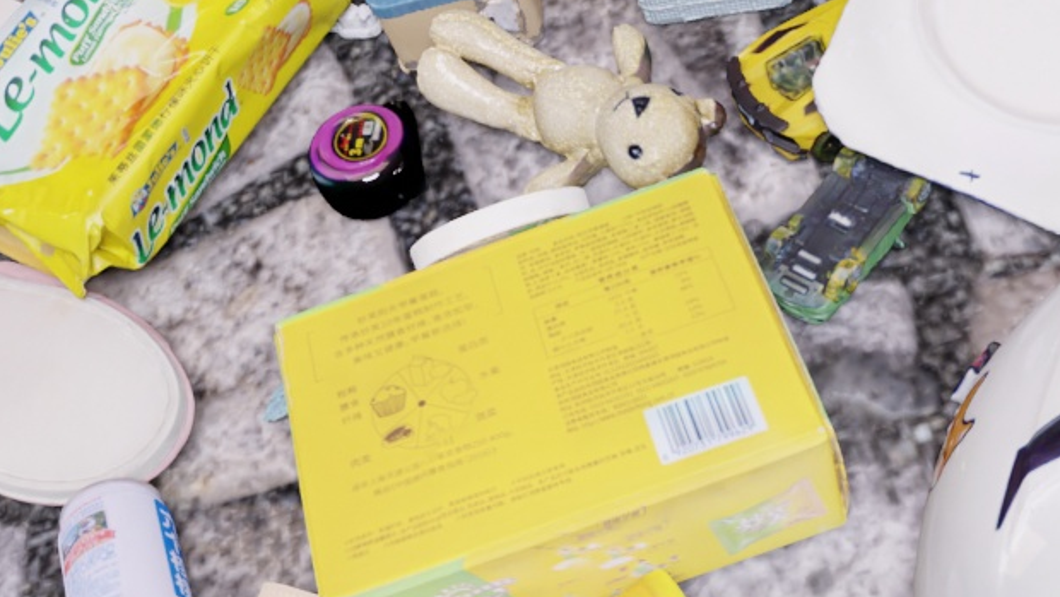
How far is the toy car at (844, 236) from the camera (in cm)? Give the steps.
Edge pixels: (903, 170), (783, 311)
True size ≈ 8.2 cm
Size in the image = sqrt((903 - 783)^2 + (311 - 170)^2) = 185 px
Focal length ≈ 1570 px
Distance from the camera = focal length * true size / size in the image = 1570 * 8.2 / 185 = 69.6 cm
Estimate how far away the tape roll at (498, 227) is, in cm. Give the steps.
Edge pixels: (408, 254), (586, 191)
True size ≈ 8.7 cm
Size in the image = sqrt((586 - 408)^2 + (254 - 191)^2) = 189 px
Distance from the camera = focal length * true size / size in the image = 1570 * 8.7 / 189 = 72.3 cm
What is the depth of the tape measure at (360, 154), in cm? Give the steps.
Edge pixels: (367, 103), (367, 220)
True size ≈ 6.0 cm
Size in the image = 220 - 103 = 117 px
Distance from the camera = focal length * true size / size in the image = 1570 * 6.0 / 117 = 80.5 cm
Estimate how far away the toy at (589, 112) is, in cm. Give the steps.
Edge pixels: (418, 90), (724, 118)
True size ≈ 14.9 cm
Size in the image = sqrt((724 - 418)^2 + (118 - 90)^2) = 307 px
Distance from the camera = focal length * true size / size in the image = 1570 * 14.9 / 307 = 76.2 cm
